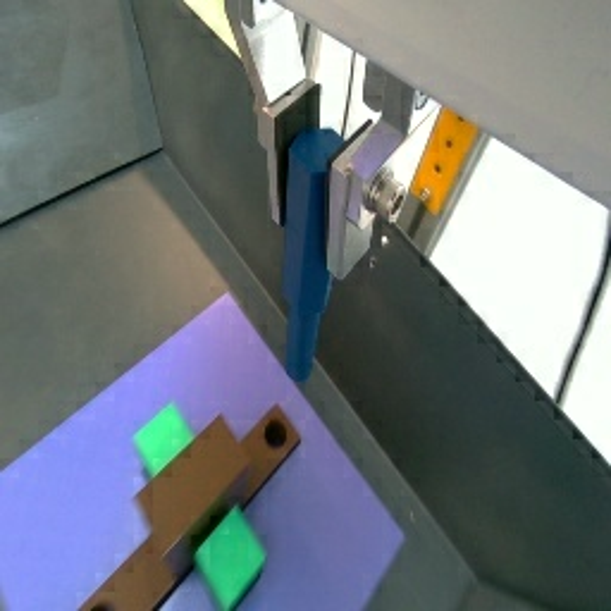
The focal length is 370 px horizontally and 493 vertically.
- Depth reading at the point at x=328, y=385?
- 0.41 m
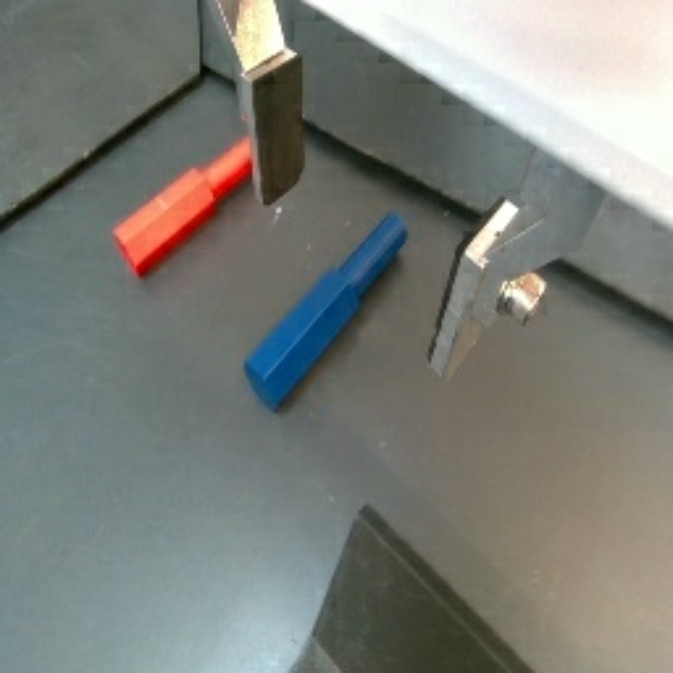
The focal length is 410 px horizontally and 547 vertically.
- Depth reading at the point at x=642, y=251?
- 0.19 m
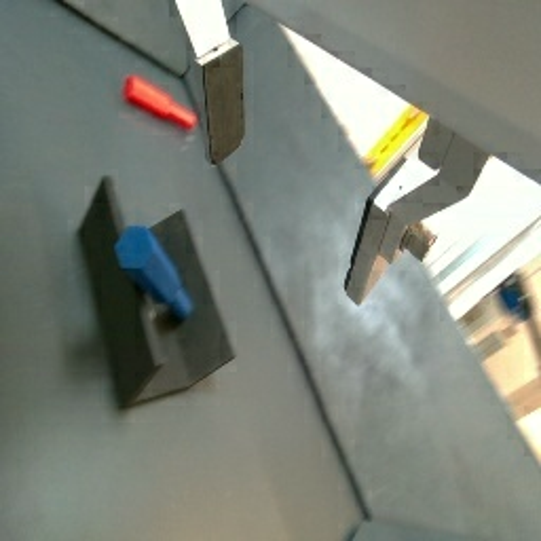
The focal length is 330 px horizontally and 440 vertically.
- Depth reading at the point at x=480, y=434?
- 0.38 m
